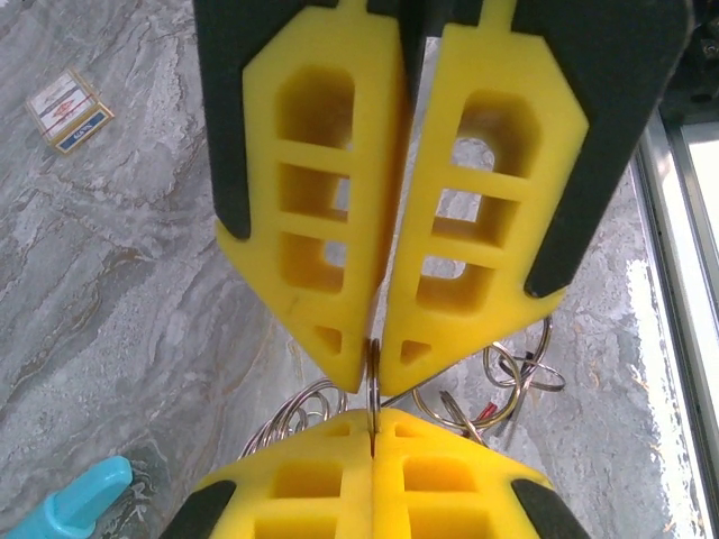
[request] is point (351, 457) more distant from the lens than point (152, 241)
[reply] No
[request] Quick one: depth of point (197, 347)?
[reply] 28.4cm
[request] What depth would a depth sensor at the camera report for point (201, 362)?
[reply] 27.9cm
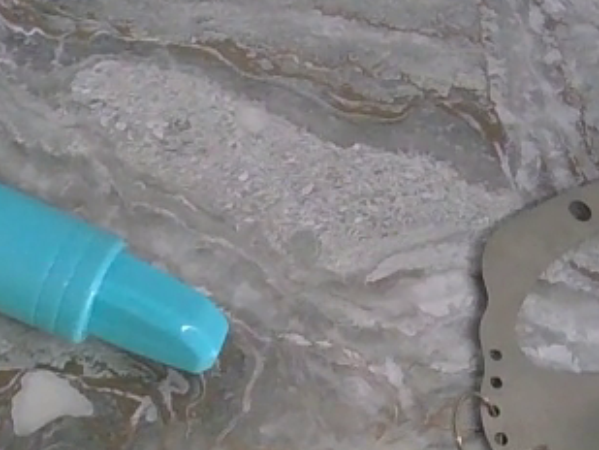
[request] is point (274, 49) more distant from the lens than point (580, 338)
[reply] Yes
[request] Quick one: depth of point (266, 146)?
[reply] 27.5cm
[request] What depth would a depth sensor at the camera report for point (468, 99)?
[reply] 31.5cm
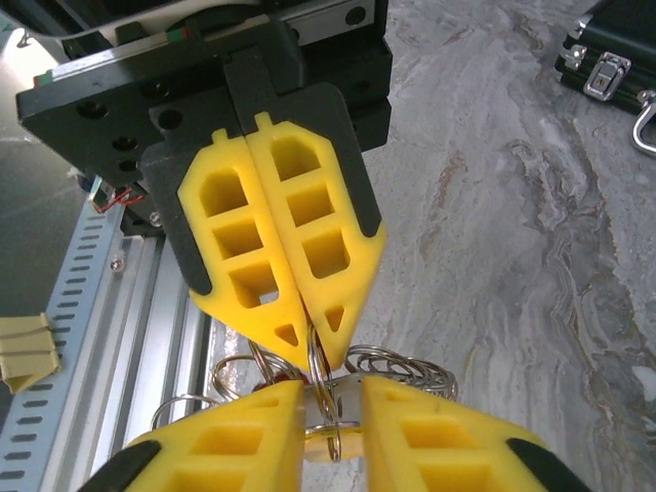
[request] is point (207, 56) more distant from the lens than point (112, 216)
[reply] No
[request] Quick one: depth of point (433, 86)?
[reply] 43.0cm
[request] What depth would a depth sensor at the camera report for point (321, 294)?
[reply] 9.9cm
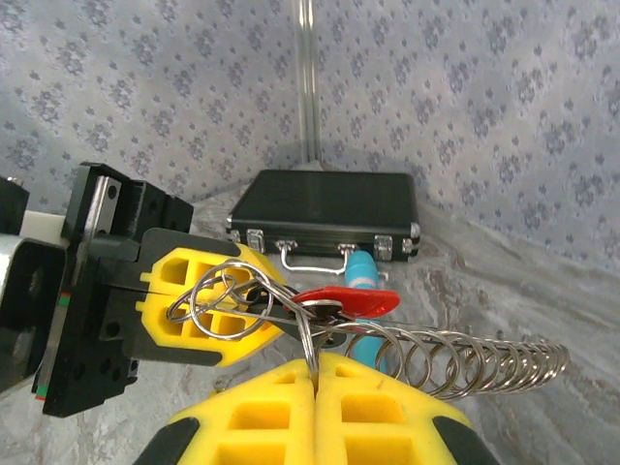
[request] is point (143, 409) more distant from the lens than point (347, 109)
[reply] No
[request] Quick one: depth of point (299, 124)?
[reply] 94.1cm
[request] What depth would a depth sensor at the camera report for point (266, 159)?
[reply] 91.8cm
